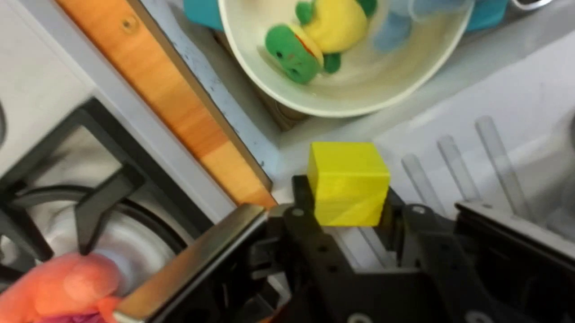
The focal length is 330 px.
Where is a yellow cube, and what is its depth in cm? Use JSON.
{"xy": [349, 186], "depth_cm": 13.9}
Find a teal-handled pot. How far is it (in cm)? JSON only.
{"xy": [342, 111], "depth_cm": 18.1}
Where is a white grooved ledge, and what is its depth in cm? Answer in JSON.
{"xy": [474, 150], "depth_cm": 15.7}
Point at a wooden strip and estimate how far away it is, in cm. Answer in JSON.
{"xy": [214, 145], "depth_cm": 16.5}
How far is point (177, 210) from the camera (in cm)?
15.2
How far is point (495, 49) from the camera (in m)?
0.16
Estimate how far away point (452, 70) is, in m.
0.17
